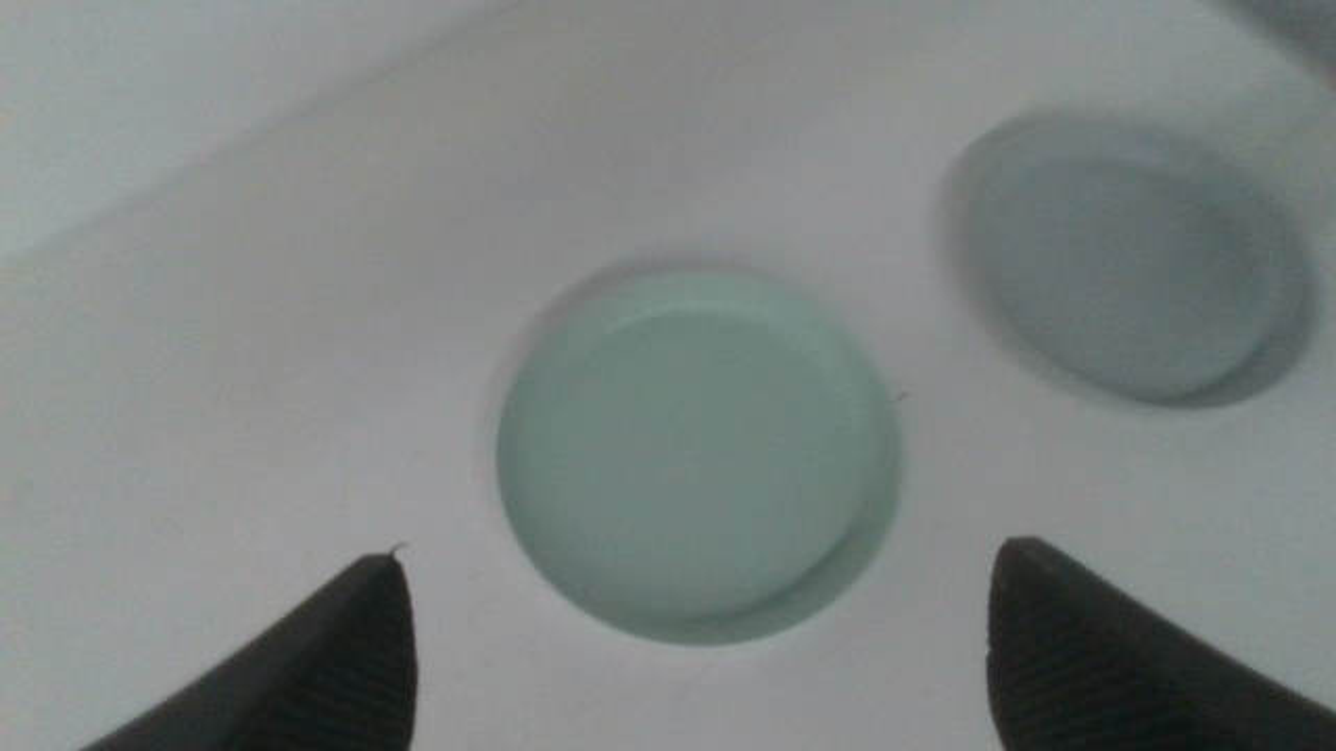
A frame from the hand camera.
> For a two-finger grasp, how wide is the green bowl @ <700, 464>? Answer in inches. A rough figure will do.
That'd be about 7 in.
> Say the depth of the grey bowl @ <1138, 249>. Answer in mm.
Roughly 523 mm.
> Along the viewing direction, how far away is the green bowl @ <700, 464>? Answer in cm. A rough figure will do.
Around 45 cm.
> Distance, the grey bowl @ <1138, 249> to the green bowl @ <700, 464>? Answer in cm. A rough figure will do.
Approximately 28 cm.
